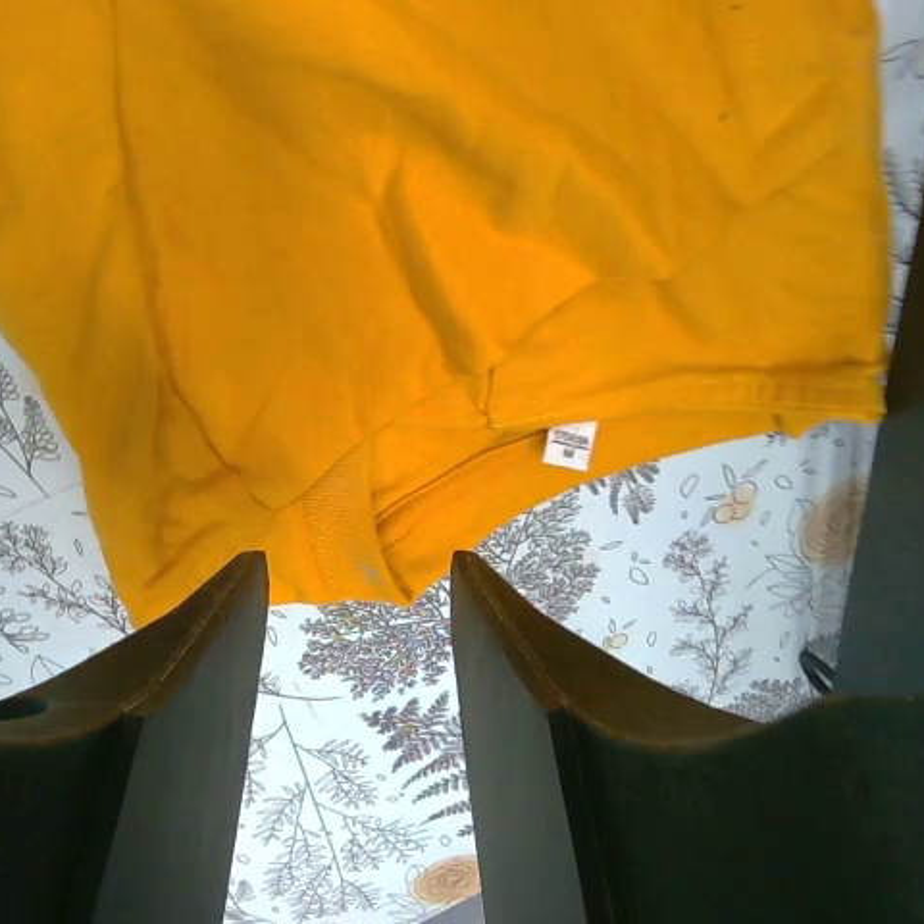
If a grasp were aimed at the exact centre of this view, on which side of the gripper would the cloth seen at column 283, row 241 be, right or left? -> left
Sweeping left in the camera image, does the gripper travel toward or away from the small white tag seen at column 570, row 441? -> away from
